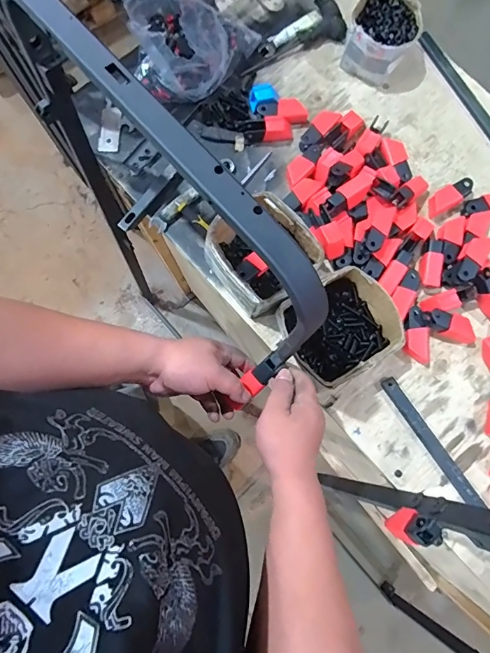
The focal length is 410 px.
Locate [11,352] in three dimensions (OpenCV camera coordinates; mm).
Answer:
(-203, 22, 357)

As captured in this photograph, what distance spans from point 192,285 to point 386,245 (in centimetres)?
71.9

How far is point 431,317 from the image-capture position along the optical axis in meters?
0.626

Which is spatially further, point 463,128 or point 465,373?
point 463,128

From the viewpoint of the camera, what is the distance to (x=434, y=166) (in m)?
0.723

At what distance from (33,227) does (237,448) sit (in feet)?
3.621

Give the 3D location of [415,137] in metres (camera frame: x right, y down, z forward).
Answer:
(0.311, -0.345, 0.730)

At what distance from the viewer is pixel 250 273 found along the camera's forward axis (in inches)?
24.62

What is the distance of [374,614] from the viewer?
127.2cm

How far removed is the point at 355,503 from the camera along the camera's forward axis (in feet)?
4.312

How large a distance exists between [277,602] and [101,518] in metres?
0.184

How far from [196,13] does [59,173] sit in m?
1.053

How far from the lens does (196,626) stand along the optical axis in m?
0.268

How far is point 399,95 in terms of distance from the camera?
0.743 m

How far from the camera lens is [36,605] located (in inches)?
8.56

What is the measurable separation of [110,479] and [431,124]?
31.00 inches

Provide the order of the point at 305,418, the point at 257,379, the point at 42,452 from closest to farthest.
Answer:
1. the point at 42,452
2. the point at 305,418
3. the point at 257,379

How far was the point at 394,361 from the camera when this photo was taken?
65.5cm

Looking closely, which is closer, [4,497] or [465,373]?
[4,497]

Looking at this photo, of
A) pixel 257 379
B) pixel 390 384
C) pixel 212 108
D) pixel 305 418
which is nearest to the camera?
pixel 305 418

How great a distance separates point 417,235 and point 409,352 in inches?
7.56

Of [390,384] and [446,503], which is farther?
[390,384]

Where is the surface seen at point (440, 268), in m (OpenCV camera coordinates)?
(0.317, -0.094, 0.654)
